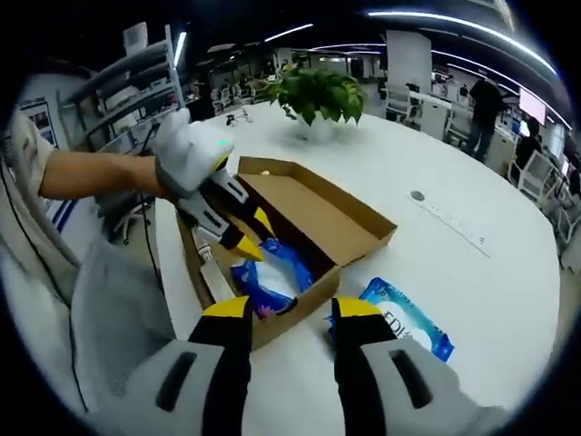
* **further back: the potted plant at (318, 91) or the blue-and-white soft pack at (272, 276):** the potted plant
* **the cardboard shoe box at (349, 218) depth:** 36.7 cm
* **farther object (the spot at pixel (194, 133) | the spot at pixel (379, 279)):** the spot at pixel (379, 279)
